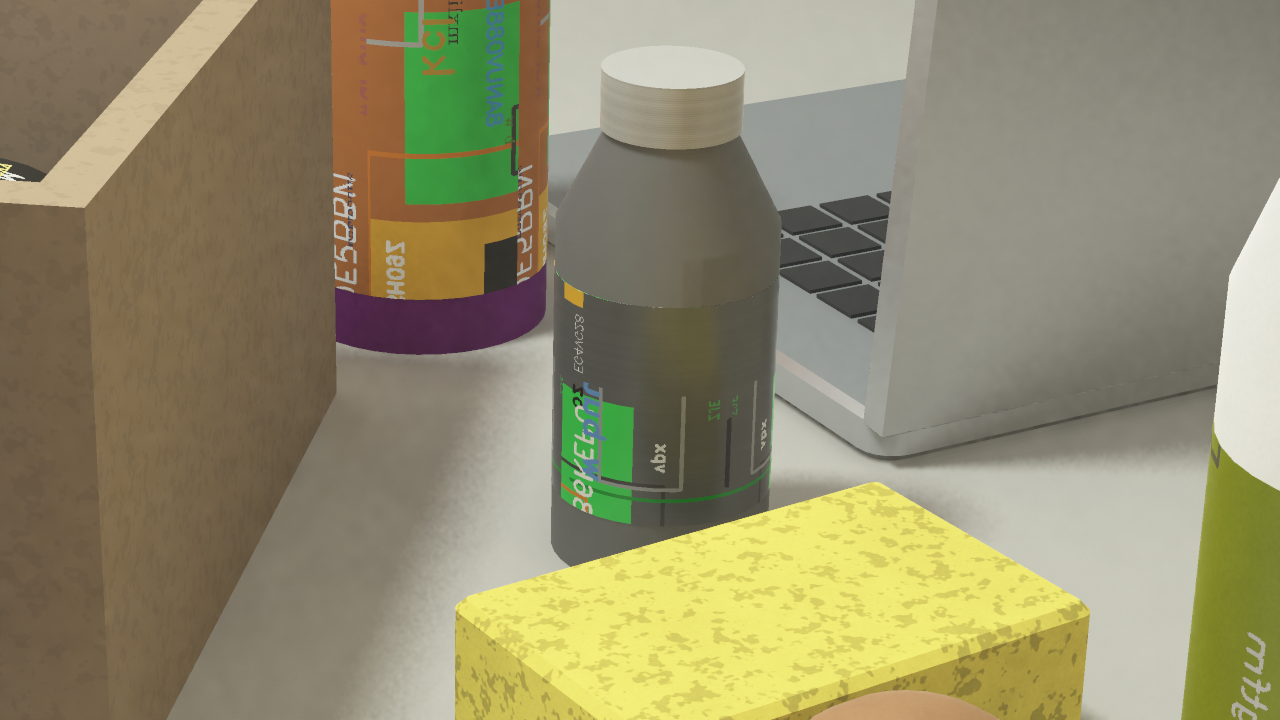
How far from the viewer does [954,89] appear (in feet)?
2.20

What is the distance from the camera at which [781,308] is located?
2.527 feet

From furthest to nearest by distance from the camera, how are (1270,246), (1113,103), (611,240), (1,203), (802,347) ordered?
(802,347) > (1113,103) > (611,240) > (1,203) > (1270,246)

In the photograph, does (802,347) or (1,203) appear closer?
(1,203)

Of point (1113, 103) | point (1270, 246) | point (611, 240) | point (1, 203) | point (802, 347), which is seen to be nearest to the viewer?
point (1270, 246)

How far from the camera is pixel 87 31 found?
2.308 ft

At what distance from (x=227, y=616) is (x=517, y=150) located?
17.2 centimetres

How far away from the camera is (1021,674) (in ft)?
1.86

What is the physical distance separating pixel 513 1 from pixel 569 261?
5.03 inches

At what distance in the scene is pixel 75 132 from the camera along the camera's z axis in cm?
71.3

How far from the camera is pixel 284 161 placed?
0.67 m

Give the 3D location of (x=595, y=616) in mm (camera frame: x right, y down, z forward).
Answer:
(-8, 48, 564)

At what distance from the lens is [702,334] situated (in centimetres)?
62.9

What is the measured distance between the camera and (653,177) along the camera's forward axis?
2.045 feet

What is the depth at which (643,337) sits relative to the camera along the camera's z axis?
0.63 meters

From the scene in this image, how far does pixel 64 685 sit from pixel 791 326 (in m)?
0.26

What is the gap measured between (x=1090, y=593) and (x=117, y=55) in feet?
0.84

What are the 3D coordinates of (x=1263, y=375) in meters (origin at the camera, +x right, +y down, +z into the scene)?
(0.089, 0.002, 0.432)

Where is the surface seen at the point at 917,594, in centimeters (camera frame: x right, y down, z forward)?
(5.3, 4.4, 57.5)

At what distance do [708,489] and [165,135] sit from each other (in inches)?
5.81

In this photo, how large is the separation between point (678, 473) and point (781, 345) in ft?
0.37

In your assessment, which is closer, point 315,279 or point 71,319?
point 71,319
